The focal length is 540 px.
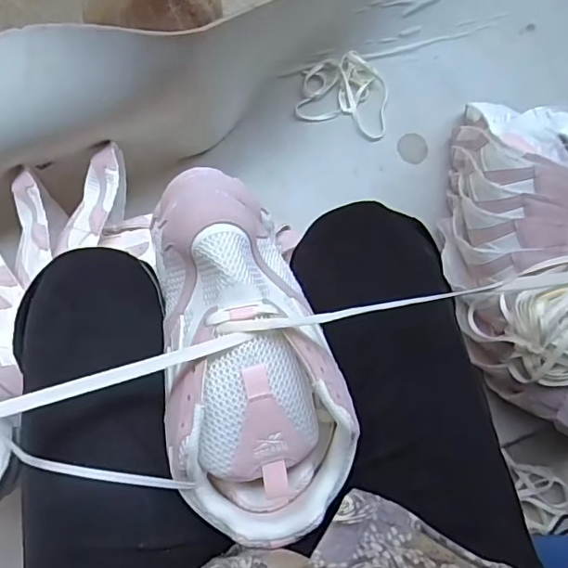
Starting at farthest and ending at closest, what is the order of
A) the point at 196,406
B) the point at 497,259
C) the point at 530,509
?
the point at 530,509 → the point at 497,259 → the point at 196,406

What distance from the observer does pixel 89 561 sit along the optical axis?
1.096 feet

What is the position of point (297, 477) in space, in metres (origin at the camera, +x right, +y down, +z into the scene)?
(0.009, 0.132, 0.367)

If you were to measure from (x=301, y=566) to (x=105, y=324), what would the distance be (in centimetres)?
20.3

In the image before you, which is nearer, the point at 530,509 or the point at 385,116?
the point at 530,509

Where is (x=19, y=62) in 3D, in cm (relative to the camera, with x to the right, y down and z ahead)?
(-30.0, -25.2, 61.1)

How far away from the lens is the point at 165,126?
726mm

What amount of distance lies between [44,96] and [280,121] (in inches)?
14.00

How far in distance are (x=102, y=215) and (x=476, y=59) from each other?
660 mm

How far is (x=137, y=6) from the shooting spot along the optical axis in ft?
1.863

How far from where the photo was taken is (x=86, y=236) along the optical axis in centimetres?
65.1

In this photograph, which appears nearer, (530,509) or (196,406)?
(196,406)

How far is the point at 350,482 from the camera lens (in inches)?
14.25

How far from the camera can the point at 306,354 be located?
0.348 m

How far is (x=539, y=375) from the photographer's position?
24.38 inches

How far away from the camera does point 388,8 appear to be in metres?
0.846

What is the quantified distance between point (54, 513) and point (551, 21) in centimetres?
99.7

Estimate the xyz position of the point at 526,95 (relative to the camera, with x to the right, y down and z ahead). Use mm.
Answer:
(392, -305, 868)

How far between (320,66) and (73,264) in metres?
0.604

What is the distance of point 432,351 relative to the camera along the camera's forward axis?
39.4cm

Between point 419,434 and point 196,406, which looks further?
point 419,434

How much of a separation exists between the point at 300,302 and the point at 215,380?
90 millimetres

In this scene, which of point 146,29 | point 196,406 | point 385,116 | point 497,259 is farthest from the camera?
point 385,116
